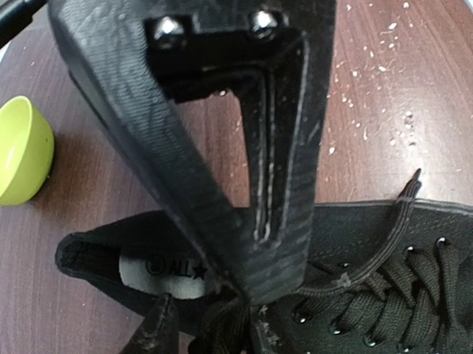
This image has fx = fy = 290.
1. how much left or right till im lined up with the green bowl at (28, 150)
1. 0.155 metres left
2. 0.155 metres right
1
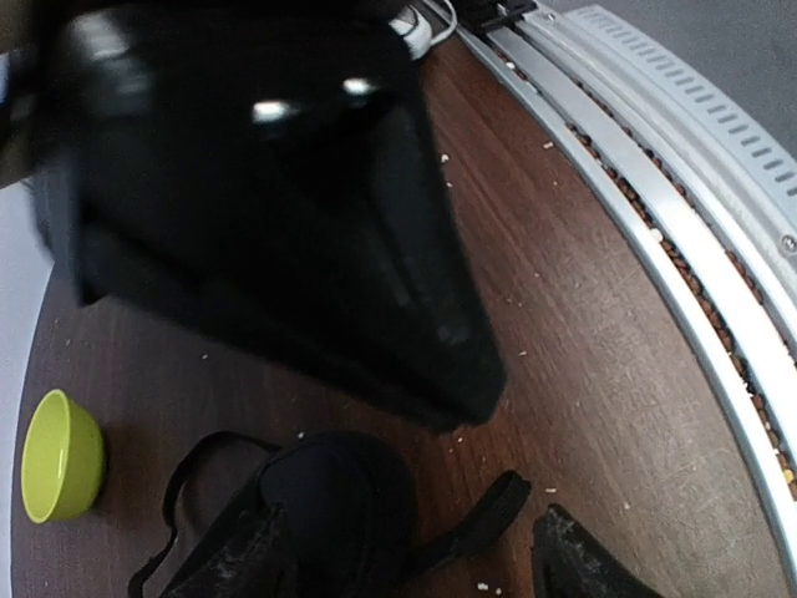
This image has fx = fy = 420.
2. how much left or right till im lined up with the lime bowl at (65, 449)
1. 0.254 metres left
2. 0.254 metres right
1
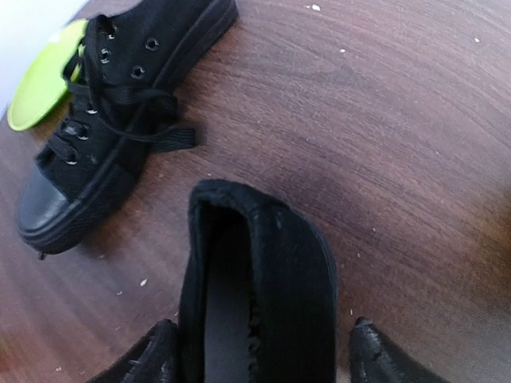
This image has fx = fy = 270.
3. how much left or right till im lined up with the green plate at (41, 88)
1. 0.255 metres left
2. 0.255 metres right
1
